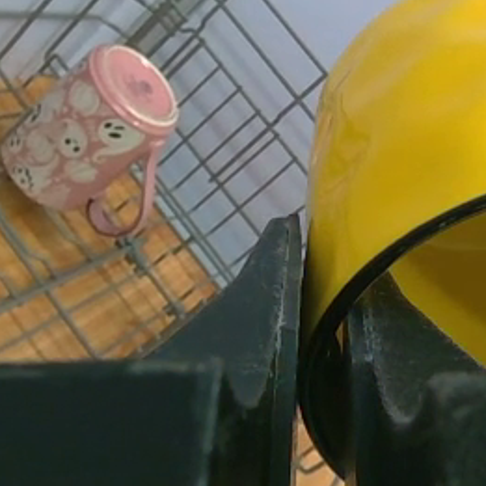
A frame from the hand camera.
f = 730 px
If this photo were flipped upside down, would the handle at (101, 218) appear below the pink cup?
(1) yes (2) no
(2) no
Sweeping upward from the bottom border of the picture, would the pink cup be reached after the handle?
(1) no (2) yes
(2) yes
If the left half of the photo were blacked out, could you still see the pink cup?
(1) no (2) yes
(1) no
